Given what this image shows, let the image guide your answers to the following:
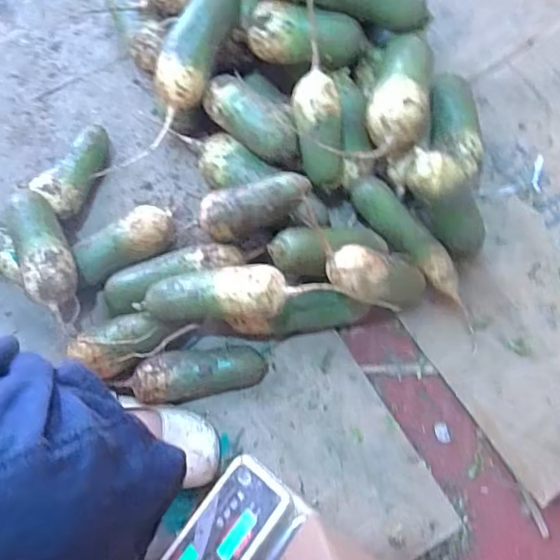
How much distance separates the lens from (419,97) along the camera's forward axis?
0.621 meters

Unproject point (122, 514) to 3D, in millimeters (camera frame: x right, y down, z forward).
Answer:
(-87, 130, 284)

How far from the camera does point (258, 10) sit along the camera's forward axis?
668 millimetres

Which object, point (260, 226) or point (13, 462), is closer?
point (13, 462)

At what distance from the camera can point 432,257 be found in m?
0.669

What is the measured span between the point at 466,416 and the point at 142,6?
726 mm

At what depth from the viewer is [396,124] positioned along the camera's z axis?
24.56 inches

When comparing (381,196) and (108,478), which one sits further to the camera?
(381,196)

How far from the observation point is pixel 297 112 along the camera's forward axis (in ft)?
2.097

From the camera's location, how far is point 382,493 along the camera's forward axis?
0.630 metres

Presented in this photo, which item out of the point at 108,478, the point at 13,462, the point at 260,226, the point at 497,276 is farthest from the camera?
the point at 497,276

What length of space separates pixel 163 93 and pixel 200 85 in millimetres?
49

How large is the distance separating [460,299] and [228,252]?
31.6 cm

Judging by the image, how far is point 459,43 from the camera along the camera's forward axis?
80.5 centimetres

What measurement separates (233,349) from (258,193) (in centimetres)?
19.7

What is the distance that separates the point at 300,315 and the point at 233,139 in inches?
10.05

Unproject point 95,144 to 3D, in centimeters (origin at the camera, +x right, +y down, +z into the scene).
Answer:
(-26.0, -19.0, 71.8)

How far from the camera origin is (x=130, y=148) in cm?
76.4

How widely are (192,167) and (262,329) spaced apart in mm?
277

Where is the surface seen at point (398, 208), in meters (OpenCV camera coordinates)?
(0.152, -0.093, 0.659)

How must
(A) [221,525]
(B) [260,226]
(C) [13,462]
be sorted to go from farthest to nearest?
(B) [260,226] → (A) [221,525] → (C) [13,462]

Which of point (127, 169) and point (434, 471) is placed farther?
point (127, 169)

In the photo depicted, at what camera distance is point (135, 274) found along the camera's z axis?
0.658 metres
